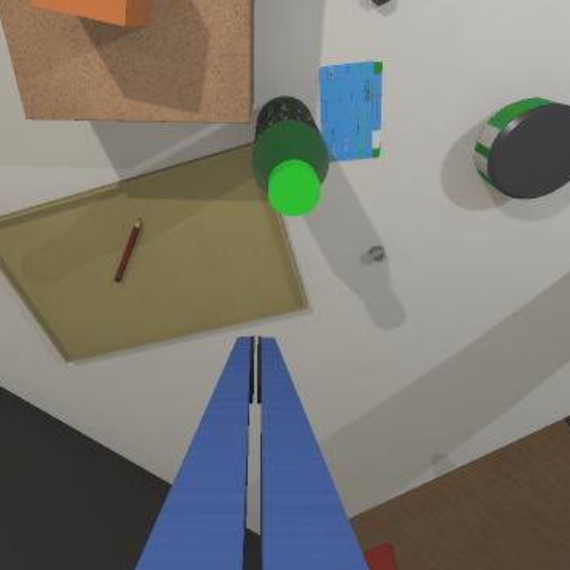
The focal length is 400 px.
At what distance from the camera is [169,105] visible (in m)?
0.26

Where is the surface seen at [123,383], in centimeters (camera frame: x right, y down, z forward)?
(-21.7, 12.5, 54.5)

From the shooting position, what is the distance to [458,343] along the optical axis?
1.710 feet

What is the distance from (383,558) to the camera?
2.33 m

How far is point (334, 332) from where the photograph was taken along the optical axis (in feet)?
1.66

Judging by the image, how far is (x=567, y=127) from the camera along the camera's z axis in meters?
0.34

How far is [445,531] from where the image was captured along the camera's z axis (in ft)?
7.57

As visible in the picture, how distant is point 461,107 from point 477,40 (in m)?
0.05

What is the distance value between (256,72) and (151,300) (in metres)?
0.28

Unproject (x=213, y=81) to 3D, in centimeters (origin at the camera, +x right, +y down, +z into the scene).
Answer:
(-4.9, -13.9, 25.6)

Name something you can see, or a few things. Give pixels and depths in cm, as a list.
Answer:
- card (351, 110): 35.2 cm
- bottle (292, 150): 23.6 cm

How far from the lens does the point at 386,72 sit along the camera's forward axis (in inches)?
13.19

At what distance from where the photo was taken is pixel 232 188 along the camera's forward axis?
0.39 meters
